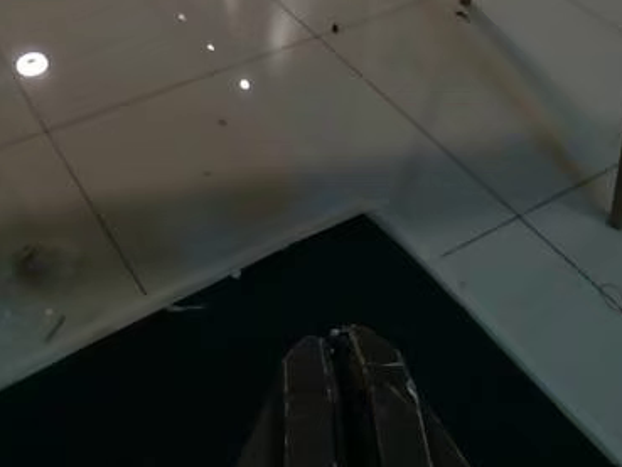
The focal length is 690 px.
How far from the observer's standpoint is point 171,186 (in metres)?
1.014

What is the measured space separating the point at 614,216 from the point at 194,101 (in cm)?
67.5

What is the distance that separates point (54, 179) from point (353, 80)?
20.72 inches

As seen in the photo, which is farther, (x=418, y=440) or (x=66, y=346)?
(x=66, y=346)

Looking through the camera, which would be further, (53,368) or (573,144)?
(573,144)

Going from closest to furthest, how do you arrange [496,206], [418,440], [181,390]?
[418,440], [181,390], [496,206]

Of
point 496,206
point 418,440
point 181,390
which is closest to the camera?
point 418,440

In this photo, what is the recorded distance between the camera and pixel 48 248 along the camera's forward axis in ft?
3.030

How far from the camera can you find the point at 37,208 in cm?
97.0

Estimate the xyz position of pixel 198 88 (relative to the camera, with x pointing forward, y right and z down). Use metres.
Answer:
(1.167, -0.190, -0.243)

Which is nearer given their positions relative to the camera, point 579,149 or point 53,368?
point 53,368

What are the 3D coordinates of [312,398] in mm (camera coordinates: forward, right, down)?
(85, 0, 21)

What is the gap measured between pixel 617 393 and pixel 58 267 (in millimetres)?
734

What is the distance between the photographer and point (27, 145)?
3.452 ft

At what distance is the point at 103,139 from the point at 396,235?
0.477 m

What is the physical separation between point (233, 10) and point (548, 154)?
25.13 inches

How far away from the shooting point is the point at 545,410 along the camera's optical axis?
0.826 m

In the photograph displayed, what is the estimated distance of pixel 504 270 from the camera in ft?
3.148

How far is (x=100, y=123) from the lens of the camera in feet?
3.591

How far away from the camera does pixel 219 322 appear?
86.5 cm

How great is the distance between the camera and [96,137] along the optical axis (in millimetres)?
1073

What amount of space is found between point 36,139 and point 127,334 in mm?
400

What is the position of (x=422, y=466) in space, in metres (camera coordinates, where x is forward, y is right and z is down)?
(0.076, 0.012, 0.026)
